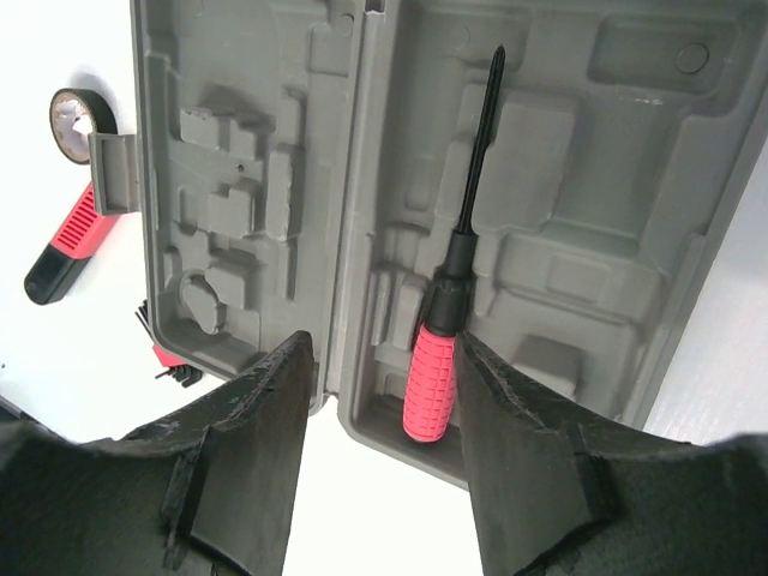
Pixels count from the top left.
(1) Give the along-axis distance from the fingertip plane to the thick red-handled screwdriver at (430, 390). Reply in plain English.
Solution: The approach depth from the fingertips to the thick red-handled screwdriver at (430, 390) is about 0.01 m.
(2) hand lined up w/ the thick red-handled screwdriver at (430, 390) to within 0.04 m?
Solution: No.
